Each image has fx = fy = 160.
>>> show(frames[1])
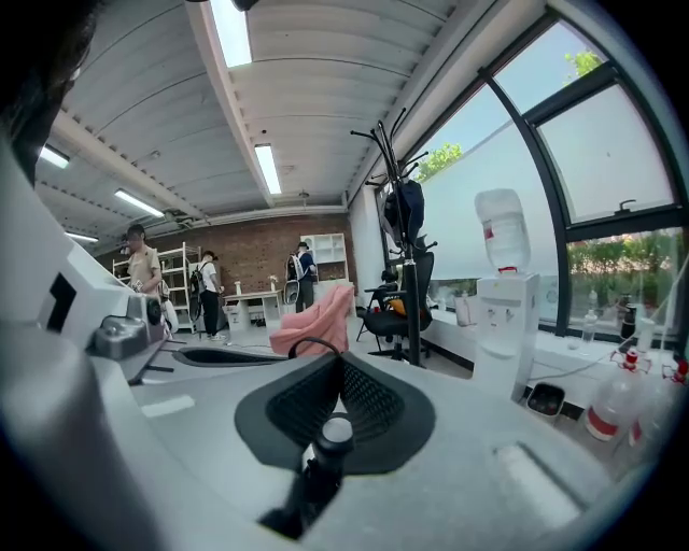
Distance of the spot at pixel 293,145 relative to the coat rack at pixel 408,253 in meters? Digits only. 2.39
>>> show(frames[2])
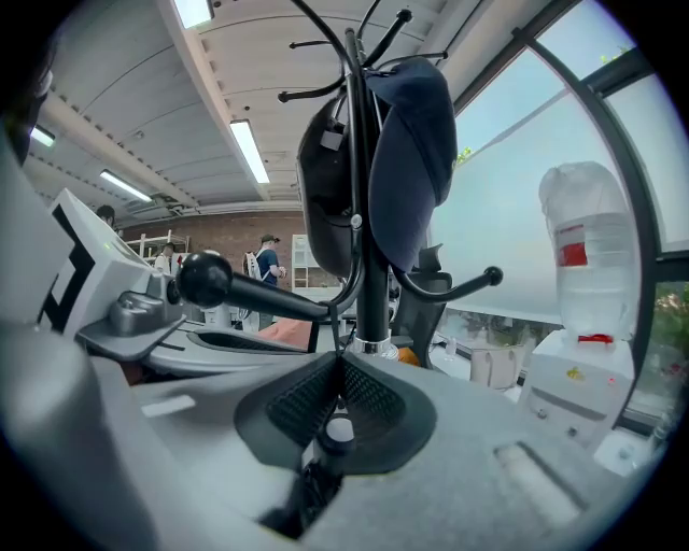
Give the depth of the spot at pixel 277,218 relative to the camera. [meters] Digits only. 3.27
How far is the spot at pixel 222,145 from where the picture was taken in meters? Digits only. 1.59
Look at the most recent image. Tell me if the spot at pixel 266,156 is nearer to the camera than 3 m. yep
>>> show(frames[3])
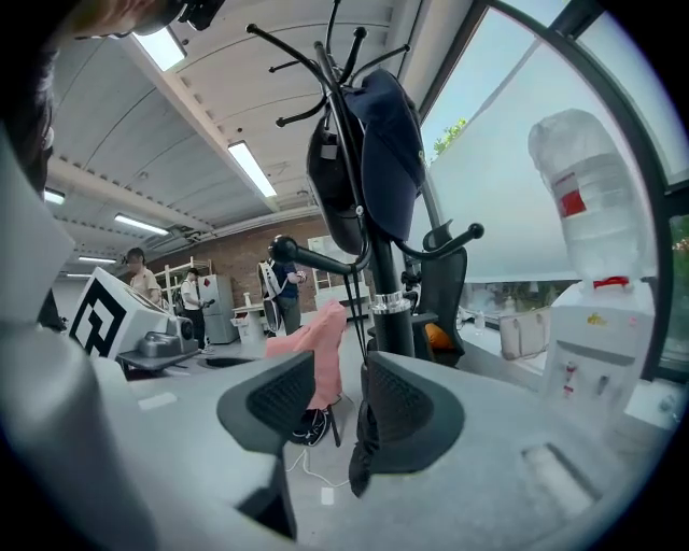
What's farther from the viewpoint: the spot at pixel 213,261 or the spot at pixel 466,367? spot at pixel 213,261
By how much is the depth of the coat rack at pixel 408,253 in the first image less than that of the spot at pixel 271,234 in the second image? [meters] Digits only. 2.60
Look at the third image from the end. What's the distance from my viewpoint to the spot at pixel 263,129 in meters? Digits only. 1.53
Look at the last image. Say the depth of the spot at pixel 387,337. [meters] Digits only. 0.19
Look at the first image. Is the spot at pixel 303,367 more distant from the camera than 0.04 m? yep
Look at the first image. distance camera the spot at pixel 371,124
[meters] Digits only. 1.70
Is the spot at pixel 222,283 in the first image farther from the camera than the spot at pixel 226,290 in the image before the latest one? yep
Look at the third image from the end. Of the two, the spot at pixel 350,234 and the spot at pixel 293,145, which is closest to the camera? spot at pixel 293,145
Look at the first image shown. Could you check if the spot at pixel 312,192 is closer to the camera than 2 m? nope
